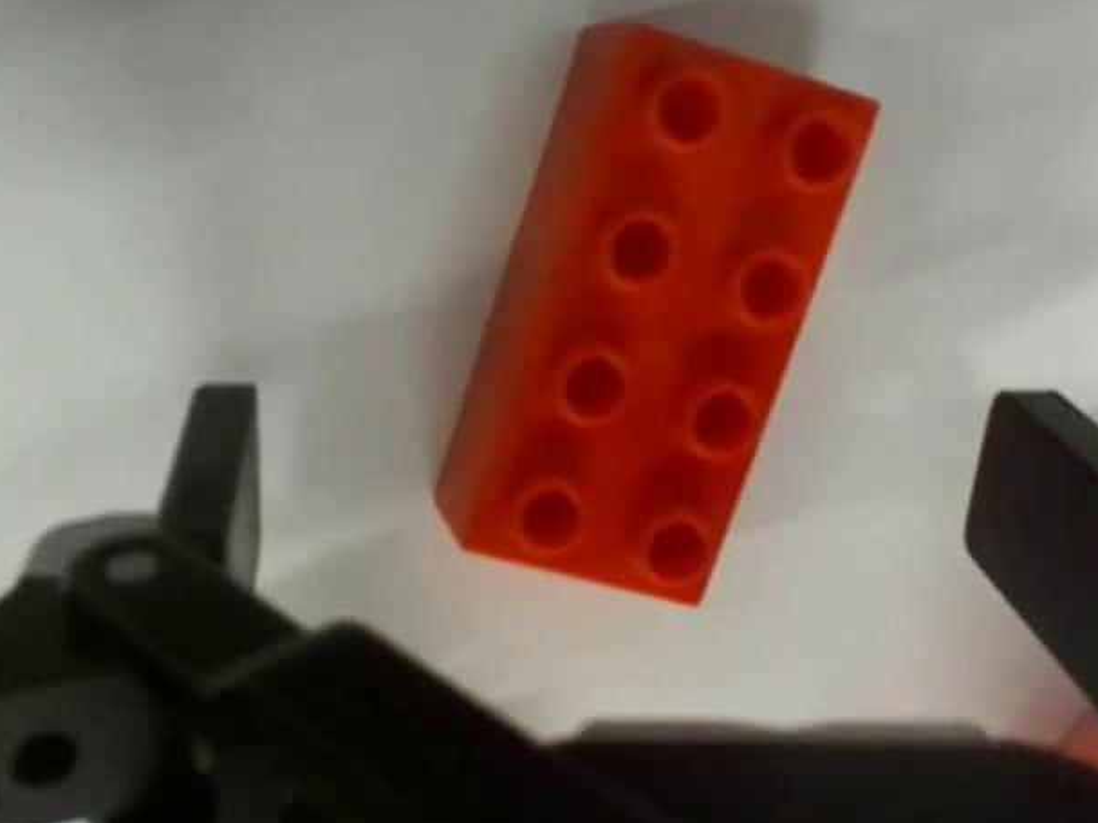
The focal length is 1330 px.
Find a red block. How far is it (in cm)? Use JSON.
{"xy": [705, 145], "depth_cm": 14.5}
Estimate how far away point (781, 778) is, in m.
0.091
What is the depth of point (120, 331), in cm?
16.4
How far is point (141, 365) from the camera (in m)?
0.165
